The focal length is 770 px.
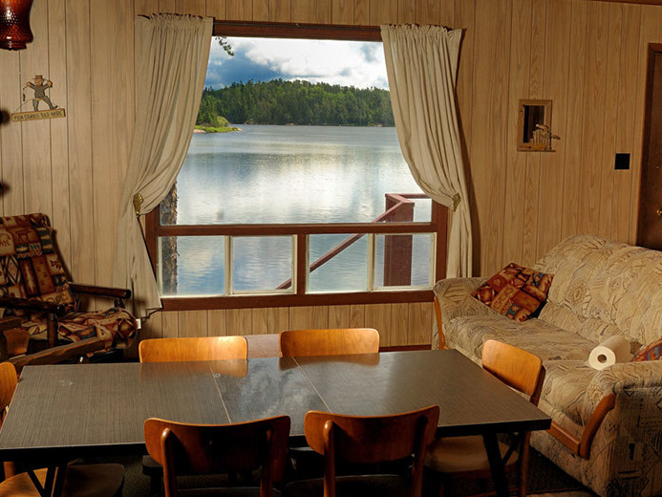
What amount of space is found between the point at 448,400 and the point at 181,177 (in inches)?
130

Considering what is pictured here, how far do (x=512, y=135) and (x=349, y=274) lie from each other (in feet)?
5.31

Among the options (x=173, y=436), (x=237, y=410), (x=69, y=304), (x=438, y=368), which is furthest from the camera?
(x=69, y=304)

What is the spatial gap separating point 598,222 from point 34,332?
4.19 m

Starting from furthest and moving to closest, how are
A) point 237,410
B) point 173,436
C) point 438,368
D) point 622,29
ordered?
1. point 622,29
2. point 438,368
3. point 237,410
4. point 173,436

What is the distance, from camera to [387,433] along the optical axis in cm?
222

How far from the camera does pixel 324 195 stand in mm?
5610

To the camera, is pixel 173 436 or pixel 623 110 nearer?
pixel 173 436

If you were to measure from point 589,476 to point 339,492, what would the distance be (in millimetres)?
1377

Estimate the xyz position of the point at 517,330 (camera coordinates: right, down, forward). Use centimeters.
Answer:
(111, 49, 460)

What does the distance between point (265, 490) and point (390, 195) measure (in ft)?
12.2

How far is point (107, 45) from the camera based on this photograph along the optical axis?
5.08 m

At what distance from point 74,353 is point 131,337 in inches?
32.0

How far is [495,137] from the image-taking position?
5778 mm

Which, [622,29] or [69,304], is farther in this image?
[622,29]

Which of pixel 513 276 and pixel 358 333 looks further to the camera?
pixel 513 276

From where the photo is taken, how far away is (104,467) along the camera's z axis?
8.55 ft

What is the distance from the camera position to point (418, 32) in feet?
18.0

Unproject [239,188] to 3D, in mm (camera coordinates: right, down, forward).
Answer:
(-652, -425, 5458)

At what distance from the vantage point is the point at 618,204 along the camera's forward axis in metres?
6.06

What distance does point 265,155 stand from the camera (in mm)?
5514

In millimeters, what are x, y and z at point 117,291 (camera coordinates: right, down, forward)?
(-1356, 277, 4867)

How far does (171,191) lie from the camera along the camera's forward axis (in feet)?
17.5
